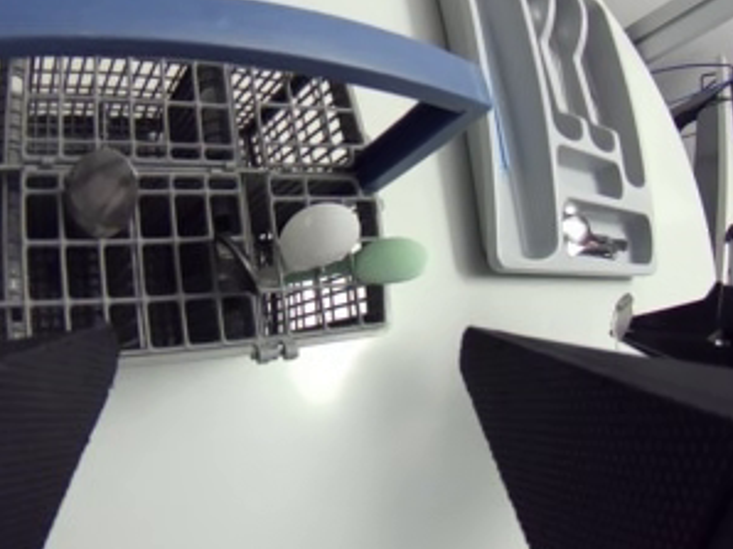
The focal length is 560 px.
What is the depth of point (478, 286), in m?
0.434
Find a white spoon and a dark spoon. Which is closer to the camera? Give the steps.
White spoon: pixel (318, 237), depth ≈ 20.9 cm
Dark spoon: pixel (104, 185), depth ≈ 18.7 cm
Comparison: 18.7 < 20.9
Closer: dark spoon
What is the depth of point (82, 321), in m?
0.188
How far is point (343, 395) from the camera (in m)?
0.352
